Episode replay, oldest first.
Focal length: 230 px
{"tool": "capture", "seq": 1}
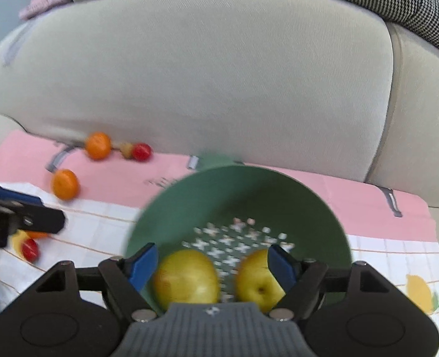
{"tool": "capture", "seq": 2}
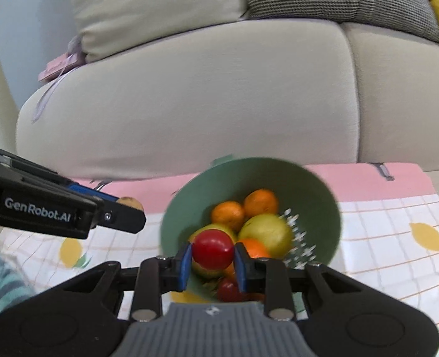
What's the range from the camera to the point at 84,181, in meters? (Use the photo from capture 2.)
0.494
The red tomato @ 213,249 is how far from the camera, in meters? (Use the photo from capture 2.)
0.123
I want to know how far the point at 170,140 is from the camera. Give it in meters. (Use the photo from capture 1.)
0.361
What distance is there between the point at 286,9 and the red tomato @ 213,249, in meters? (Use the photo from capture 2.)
0.464
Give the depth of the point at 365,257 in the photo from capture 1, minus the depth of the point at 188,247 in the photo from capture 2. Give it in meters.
0.120
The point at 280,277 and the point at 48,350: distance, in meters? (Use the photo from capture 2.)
0.078
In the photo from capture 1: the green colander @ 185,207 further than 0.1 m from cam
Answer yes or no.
yes
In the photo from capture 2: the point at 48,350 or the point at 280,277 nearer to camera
point at 48,350
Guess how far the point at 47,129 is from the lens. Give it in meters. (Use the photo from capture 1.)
0.388
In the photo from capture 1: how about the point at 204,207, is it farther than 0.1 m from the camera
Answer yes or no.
yes
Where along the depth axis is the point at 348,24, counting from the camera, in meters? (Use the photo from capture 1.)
0.249
